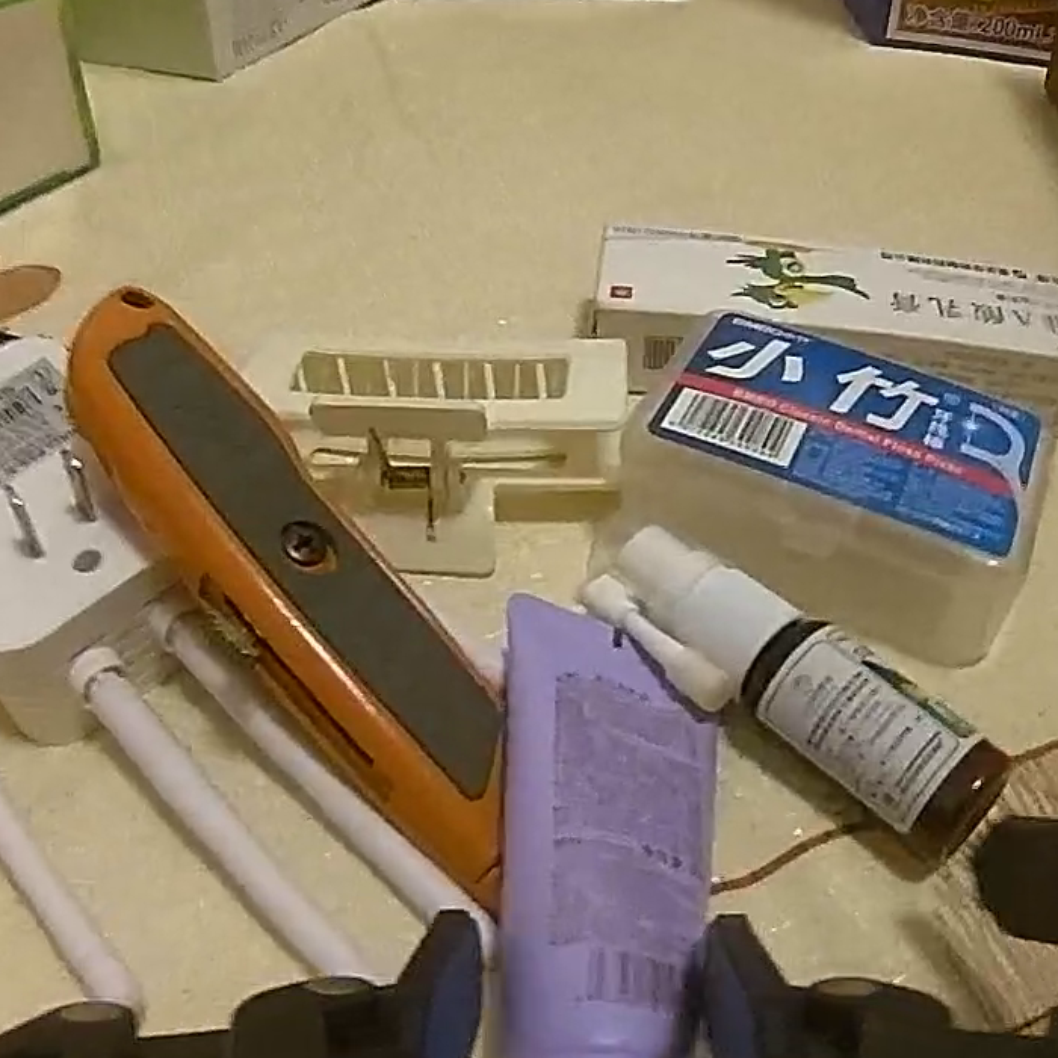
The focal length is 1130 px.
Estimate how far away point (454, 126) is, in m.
0.362
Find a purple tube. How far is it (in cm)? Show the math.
Position in the image: (606, 797)
Opposite edges: (502, 903), (706, 909)
Size in the image = sqrt((706 - 502)**2 + (909 - 903)**2) = 204 px
Physical size ~ 3.2 cm
Distance from the camera = focal length * physical size / size in the image = 1130 * 3.2 / 204 = 17.7 cm
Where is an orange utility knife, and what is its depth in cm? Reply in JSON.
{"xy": [194, 449], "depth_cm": 19.0}
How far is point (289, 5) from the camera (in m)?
0.400
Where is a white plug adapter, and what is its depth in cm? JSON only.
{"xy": [9, 523], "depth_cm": 20.2}
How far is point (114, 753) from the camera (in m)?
0.208
